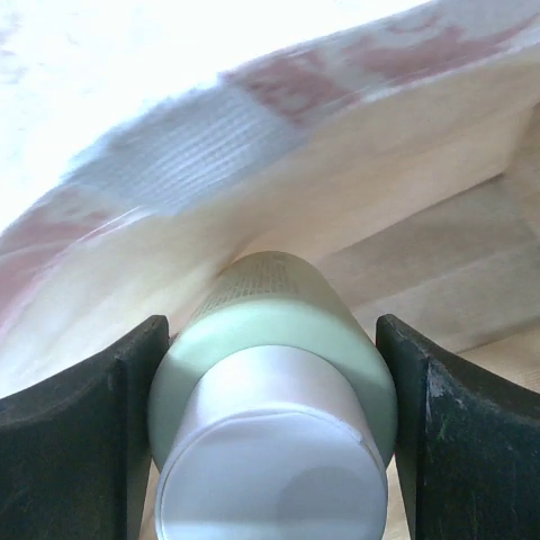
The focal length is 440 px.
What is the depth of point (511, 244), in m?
0.273
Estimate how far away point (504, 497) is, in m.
0.067
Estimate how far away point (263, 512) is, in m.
0.083
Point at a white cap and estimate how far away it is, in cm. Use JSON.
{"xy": [273, 458], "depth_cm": 8.2}
